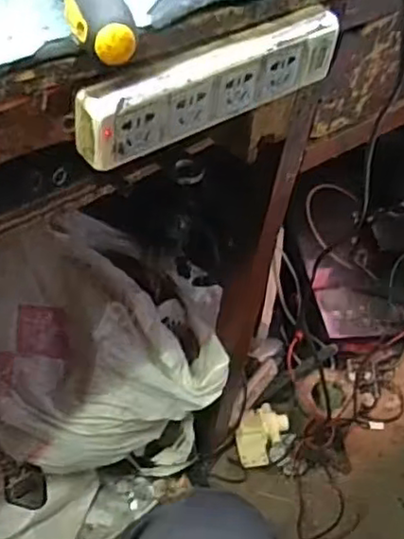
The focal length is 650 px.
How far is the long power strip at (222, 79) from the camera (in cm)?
45.6
